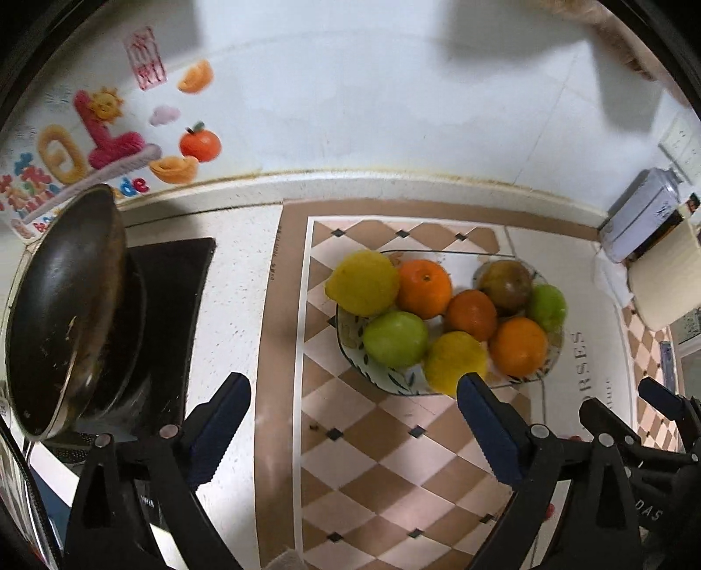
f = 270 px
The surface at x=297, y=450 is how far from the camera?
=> Looks like 24 centimetres.
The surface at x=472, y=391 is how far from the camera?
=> Looks like 10 centimetres.
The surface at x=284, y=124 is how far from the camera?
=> Looks like 26 centimetres.
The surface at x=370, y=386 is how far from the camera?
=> Looks like 26 centimetres.
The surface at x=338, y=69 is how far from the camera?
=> Looks like 20 centimetres.
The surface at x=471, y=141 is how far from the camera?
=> Looks like 28 centimetres.
